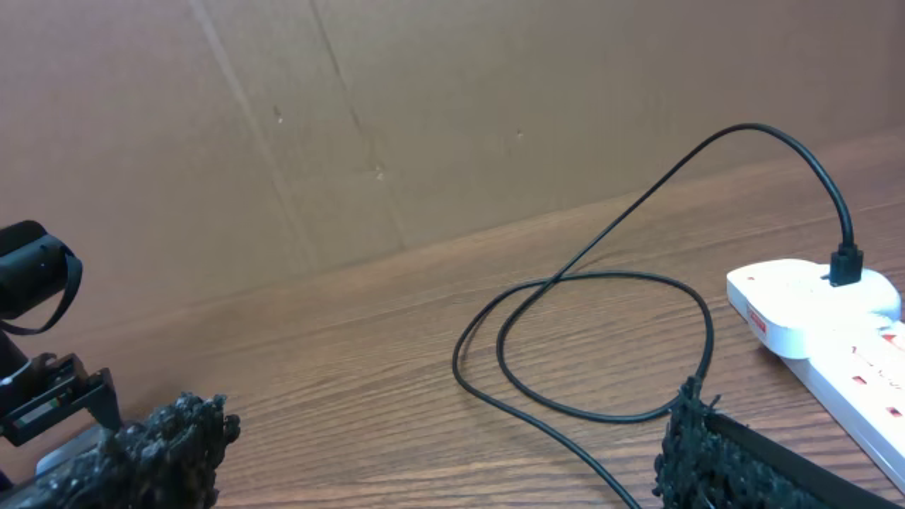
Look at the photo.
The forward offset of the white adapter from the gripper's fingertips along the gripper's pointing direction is 14.9 centimetres.
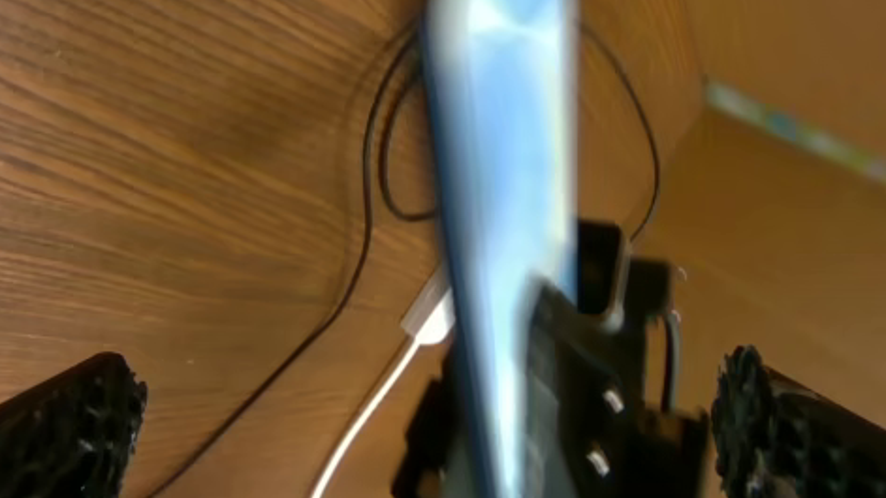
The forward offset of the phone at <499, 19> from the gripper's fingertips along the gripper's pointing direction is 4.2 centimetres.
